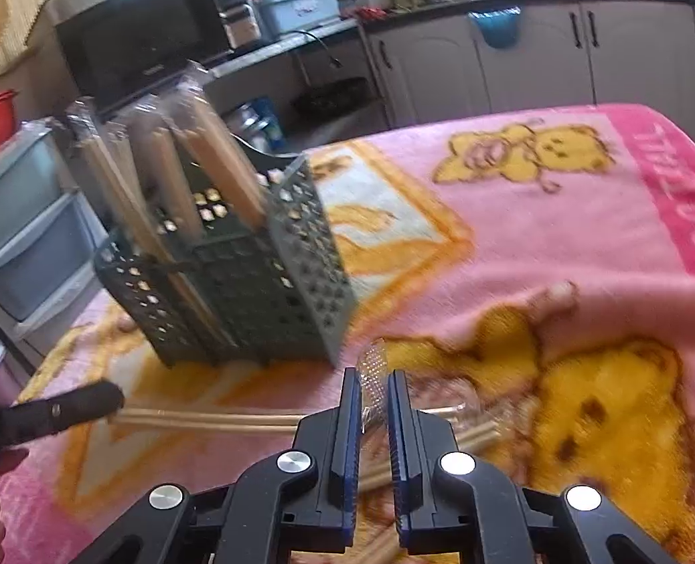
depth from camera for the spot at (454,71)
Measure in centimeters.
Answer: Depth: 137.9 centimeters.
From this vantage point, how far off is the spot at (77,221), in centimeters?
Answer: The spot at (77,221) sits about 78.3 centimeters away.
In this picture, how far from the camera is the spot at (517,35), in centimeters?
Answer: 113.6 centimeters.
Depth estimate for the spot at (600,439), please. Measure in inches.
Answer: 6.5 inches from the camera.
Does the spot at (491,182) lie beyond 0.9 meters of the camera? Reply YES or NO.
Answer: NO
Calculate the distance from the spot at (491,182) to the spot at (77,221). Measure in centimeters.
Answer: I get 85.7 centimeters.
